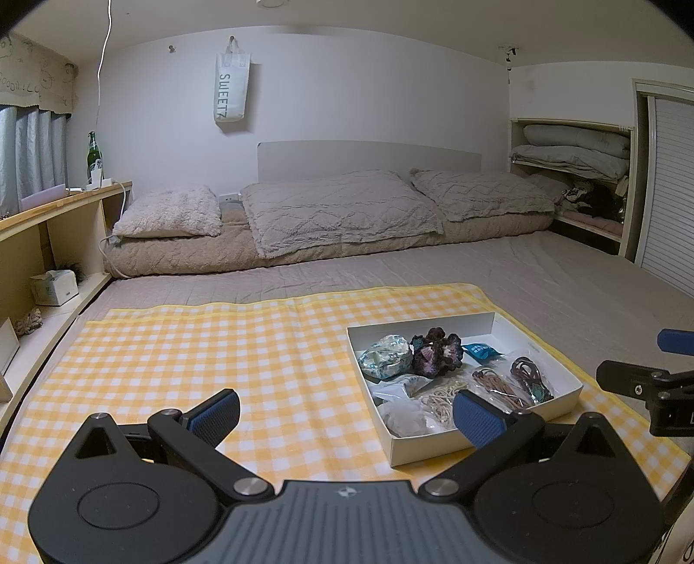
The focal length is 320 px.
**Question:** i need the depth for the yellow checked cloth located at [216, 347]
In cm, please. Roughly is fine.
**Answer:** The depth is 59 cm.

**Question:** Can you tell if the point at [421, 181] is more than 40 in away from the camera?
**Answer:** yes

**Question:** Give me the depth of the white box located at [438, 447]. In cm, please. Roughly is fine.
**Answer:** It's roughly 35 cm from the lens.

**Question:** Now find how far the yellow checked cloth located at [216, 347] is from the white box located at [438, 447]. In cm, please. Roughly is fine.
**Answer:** It comes to 44 cm.

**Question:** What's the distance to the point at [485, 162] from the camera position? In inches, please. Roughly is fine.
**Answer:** 60 in.

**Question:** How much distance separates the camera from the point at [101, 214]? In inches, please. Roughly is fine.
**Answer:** It's about 31 in away.

